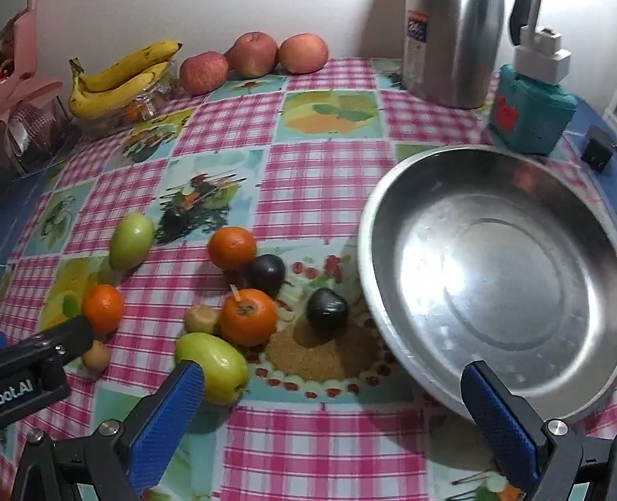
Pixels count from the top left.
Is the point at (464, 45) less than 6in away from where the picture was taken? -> No
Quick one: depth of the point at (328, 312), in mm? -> 184mm
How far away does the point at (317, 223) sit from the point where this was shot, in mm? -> 244mm
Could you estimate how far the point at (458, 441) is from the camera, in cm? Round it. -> 14cm
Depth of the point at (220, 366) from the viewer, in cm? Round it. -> 16cm
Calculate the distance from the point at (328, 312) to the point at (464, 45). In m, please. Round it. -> 0.34m
